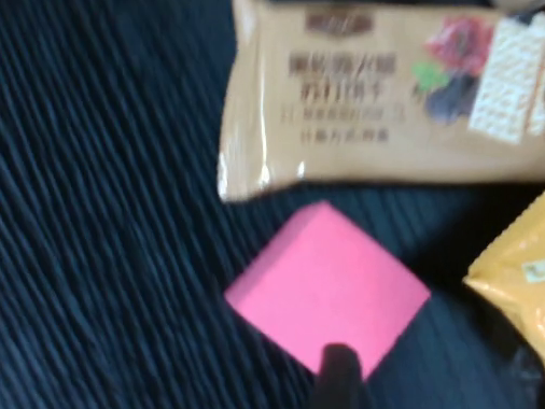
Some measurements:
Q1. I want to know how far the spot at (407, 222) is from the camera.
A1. Somewhere near 18.9 centimeters.

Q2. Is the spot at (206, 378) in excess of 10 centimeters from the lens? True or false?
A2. True.

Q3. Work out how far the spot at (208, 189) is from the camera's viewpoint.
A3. Close to 17.5 centimeters.

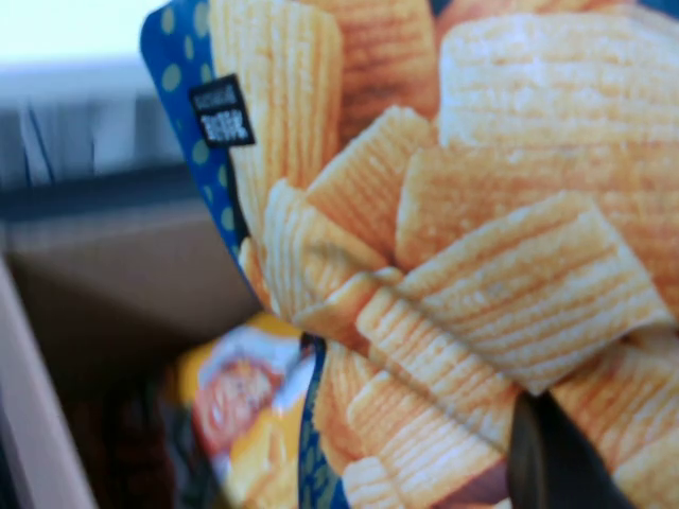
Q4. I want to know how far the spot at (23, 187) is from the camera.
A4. Somewhere near 37.9 centimeters.

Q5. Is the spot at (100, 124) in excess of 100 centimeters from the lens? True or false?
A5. False.

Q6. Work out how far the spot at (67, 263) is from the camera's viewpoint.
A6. Close to 32.1 centimeters.

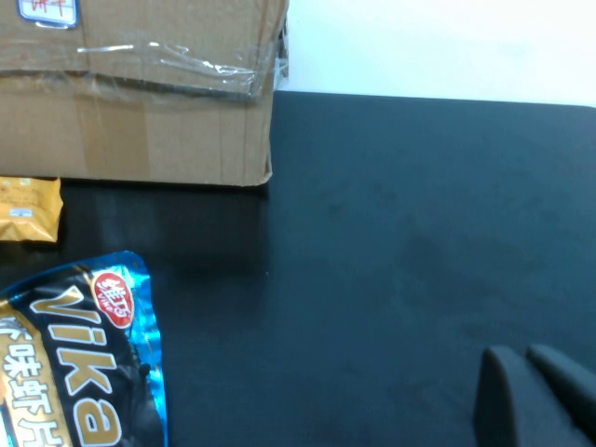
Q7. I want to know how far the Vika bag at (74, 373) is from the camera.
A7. Somewhere near 29.4 centimeters.

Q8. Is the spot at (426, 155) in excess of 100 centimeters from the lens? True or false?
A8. False.

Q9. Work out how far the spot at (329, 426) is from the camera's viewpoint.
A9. Close to 30.5 centimeters.

